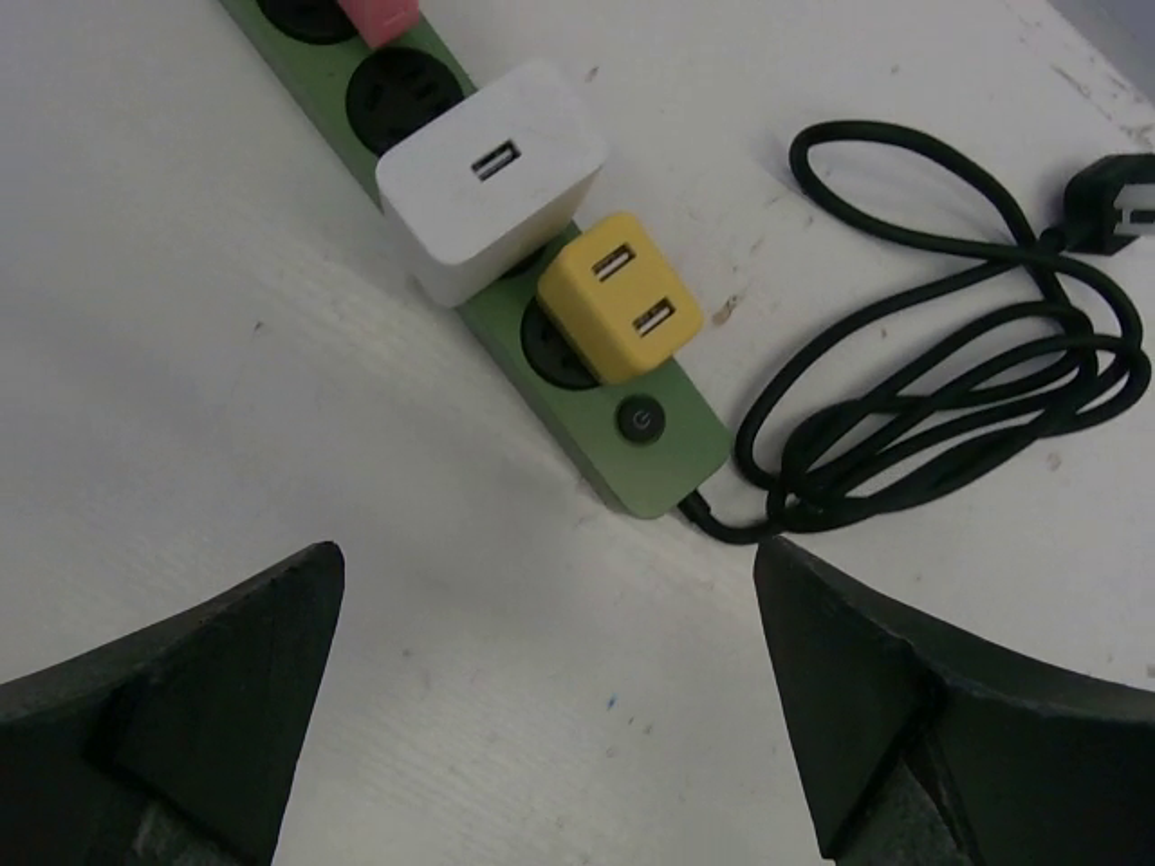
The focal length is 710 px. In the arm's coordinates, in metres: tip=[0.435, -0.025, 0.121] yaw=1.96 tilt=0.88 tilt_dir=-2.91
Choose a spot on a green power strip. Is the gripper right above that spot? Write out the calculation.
Green power strip: pixel (643, 479)
Spot straight below the gripper: (506, 514)
Gap right in the image ≈ 0.043 m
Gap up in the image ≈ 0.014 m
Image right, in the arm's axes = (cos(yaw), sin(yaw)) = (cos(1.96), sin(1.96)) = (-0.379, 0.925)
Image up, in the arm's axes = (-sin(yaw), cos(yaw)) = (-0.925, -0.379)
Move = gap right * image right + gap up * image up = 0.043 * (-0.379, 0.925) + 0.014 * (-0.925, -0.379) = (-0.029, 0.034) m
Target = tip + move = (0.435, -0.025) + (-0.029, 0.034) = (0.406, 0.009) m
Distance to move = sqrt((-0.029)^2 + 0.034^2) = 0.045 m
Lined up (within 0.02 m)? 0.045 >= 0.02, so no
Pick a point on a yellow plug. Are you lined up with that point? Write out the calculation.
Yellow plug: pixel (610, 289)
Spot straight below the gripper: (506, 514)
Gap right in the image ≈ 0.021 m
Gap up in the image ≈ 0.064 m
Image right, in the arm's axes = (cos(yaw), sin(yaw)) = (cos(1.96), sin(1.96)) = (-0.379, 0.925)
Image up, in the arm's axes = (-sin(yaw), cos(yaw)) = (-0.925, -0.379)
Move = gap right * image right + gap up * image up = 0.021 * (-0.379, 0.925) + 0.064 * (-0.925, -0.379) = (-0.067, -0.005) m
Target = tip + move = (0.435, -0.025) + (-0.067, -0.005) = (0.368, -0.030) m
Distance to move = sqrt((-0.067)^2 + (-0.005)^2) = 0.067 m
Lined up (within 0.02 m)? 0.067 >= 0.02, so no
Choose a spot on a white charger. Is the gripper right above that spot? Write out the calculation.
White charger: pixel (482, 184)
Spot straight below the gripper: (506, 514)
Gap right in the image ≈ -0.014 m
Gap up in the image ≈ 0.086 m
Image right, in the arm's axes = (cos(yaw), sin(yaw)) = (cos(1.96), sin(1.96)) = (-0.379, 0.925)
Image up, in the arm's axes = (-sin(yaw), cos(yaw)) = (-0.925, -0.379)
Move = gap right * image right + gap up * image up = -0.014 * (-0.379, 0.925) + 0.086 * (-0.925, -0.379) = (-0.074, -0.046) m
Target = tip + move = (0.435, -0.025) + (-0.074, -0.046) = (0.361, -0.071) m
Distance to move = sqrt((-0.074)^2 + (-0.046)^2) = 0.087 m
Lined up (within 0.02 m)? 0.087 >= 0.02, so no
